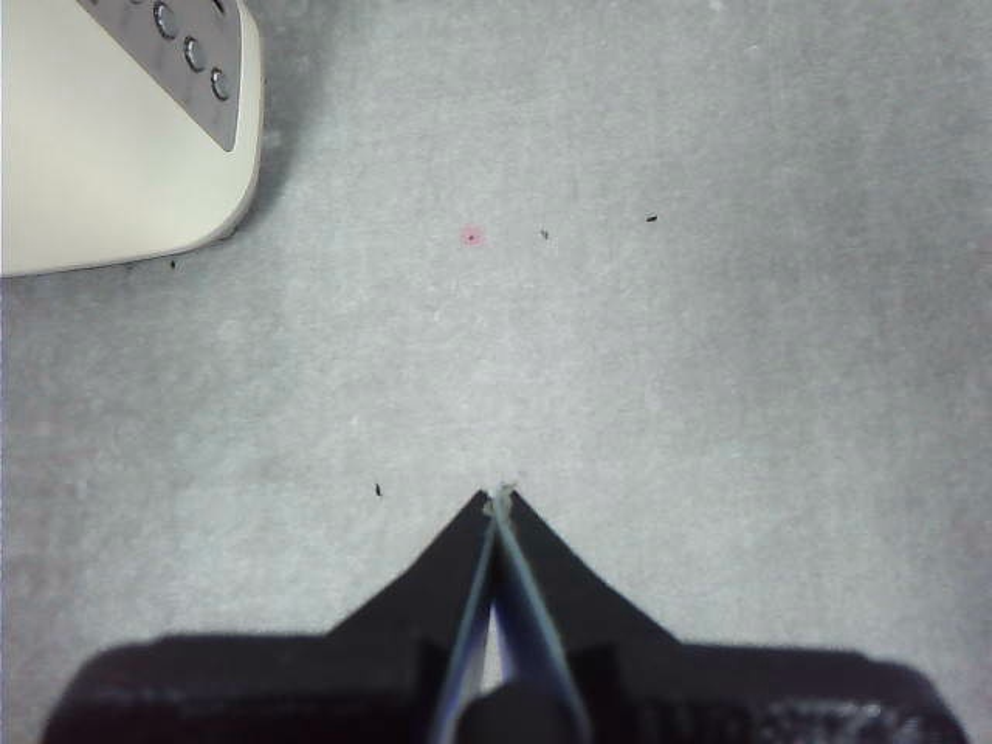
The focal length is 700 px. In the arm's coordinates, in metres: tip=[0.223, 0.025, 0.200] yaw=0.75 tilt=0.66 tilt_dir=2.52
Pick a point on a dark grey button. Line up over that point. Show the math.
Dark grey button: pixel (219, 78)
Going straight down, the gripper lands at: (566, 541)
Offset right in the picture ≈ -0.148 m
Offset up in the picture ≈ 0.198 m
Picture right, in the arm's axes = (cos(yaw), sin(yaw)) = (cos(0.75), sin(0.75)) = (0.732, 0.682)
Picture up, in the arm's axes = (-sin(yaw), cos(yaw)) = (-0.682, 0.732)
Move = offset right × picture right + offset up × picture up = -0.148 × (0.732, 0.682) + 0.198 × (-0.682, 0.732) = (-0.243, 0.044) m
Goal = tip + move = (0.223, 0.025) + (-0.243, 0.044) = (-0.020, 0.069) m
Distance to move = √((-0.243)² + 0.044²) = 0.247 m
Lined up to begin with (within 0.02 m)? 0.247 ≥ 0.02, so no
